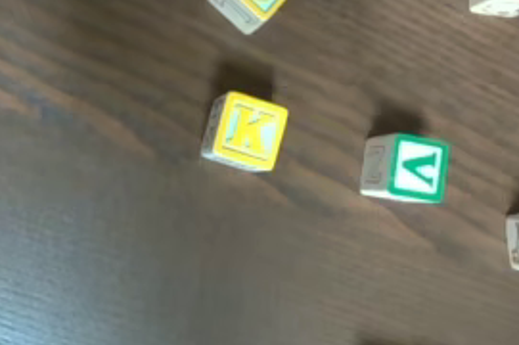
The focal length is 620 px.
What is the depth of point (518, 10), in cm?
33.8
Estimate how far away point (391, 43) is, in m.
0.336
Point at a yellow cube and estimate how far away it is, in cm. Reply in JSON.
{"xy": [248, 119], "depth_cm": 28.8}
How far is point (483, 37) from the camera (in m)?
0.347
